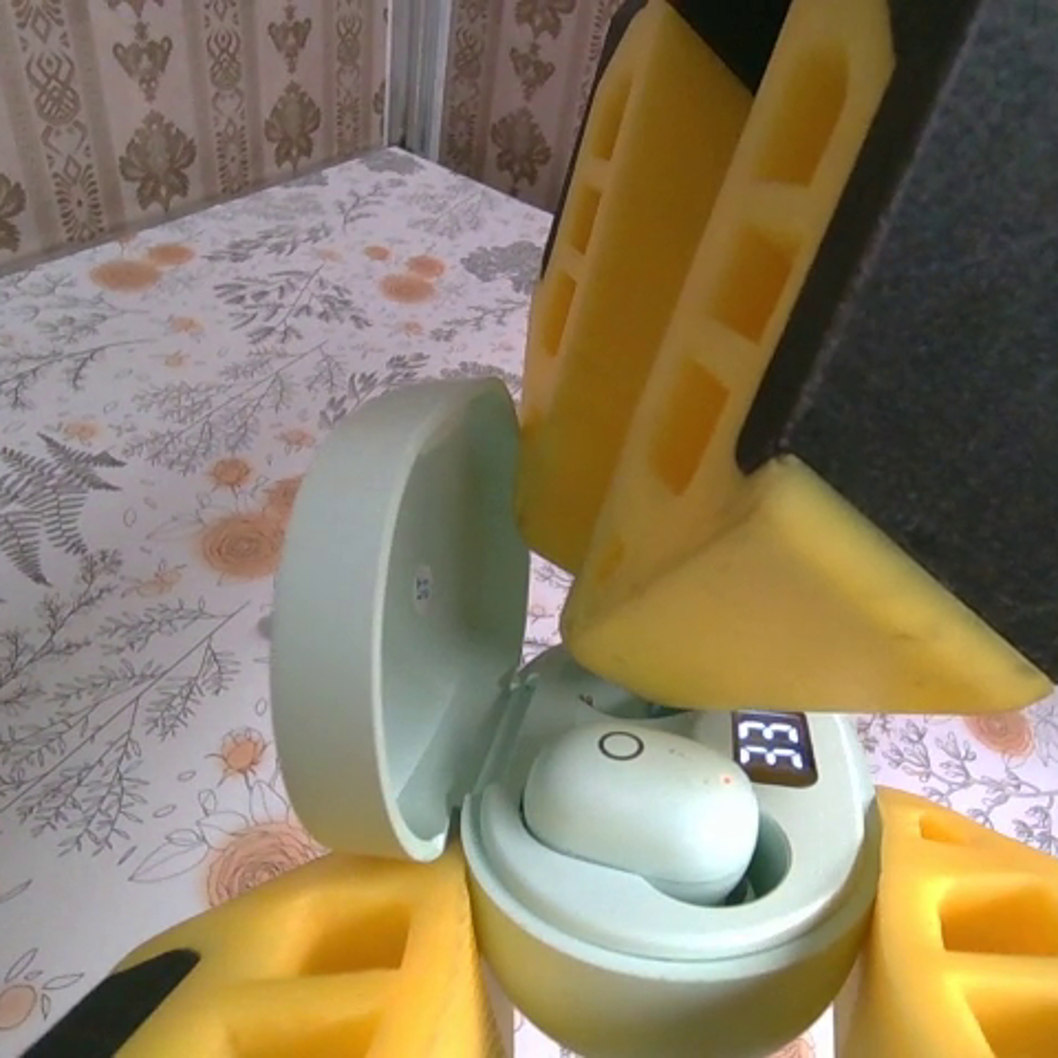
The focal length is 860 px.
Sorting detections by x descending, would the display come after or before an object sitting exactly at the image centre? Answer in JSON.
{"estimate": "before"}

Compared with panning left, does panning the camera right carry less or more chance of the display blocking the middle of the view? Answer in JSON.
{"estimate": "more"}

